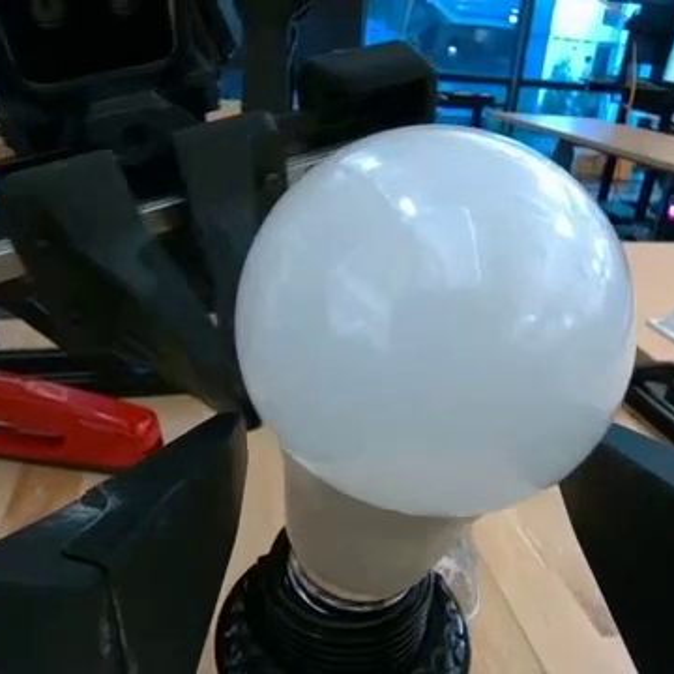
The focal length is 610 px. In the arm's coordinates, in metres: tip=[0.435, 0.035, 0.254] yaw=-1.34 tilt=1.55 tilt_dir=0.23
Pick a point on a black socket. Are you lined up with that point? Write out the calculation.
Black socket: pixel (339, 618)
Spot straight below the gripper: (424, 434)
Gap right in the image ≈ -0.013 m
Gap up in the image ≈ -0.009 m
Image right, in the arm's axes = (cos(yaw), sin(yaw)) = (cos(-1.34), sin(-1.34)) = (0.229, -0.973)
Image up, in the arm's axes = (-sin(yaw), cos(yaw)) = (0.973, 0.229)
Move = gap right × image right + gap up × image up = -0.013 × (0.229, -0.973) + (-0.009) × (0.973, 0.229) = (-0.012, 0.011) m
New position = tip + move = (0.435, 0.035) + (-0.012, 0.011) = (0.423, 0.046) m
Length of the move = √((-0.012)² + 0.011²) = 0.016 m
Lined up (within 0.02 m)? 0.016 < 0.02, so yes
